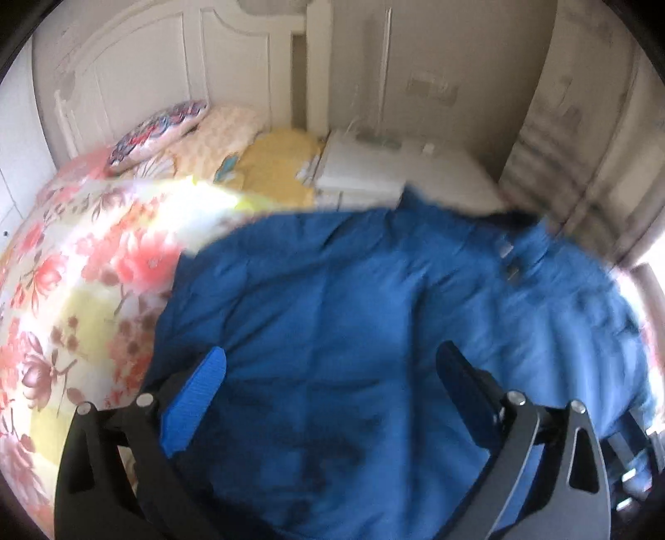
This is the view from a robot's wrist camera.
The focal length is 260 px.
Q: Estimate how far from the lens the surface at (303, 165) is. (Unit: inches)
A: Approx. 25.1 inches.
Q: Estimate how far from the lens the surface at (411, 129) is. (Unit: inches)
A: Approx. 30.2 inches.
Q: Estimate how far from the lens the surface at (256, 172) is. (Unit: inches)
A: Approx. 24.4 inches.
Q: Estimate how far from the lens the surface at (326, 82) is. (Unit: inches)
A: Approx. 25.5 inches.
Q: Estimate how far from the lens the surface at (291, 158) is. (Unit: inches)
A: Approx. 25.7 inches.
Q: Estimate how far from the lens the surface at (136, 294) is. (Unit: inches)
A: Approx. 7.1 inches.
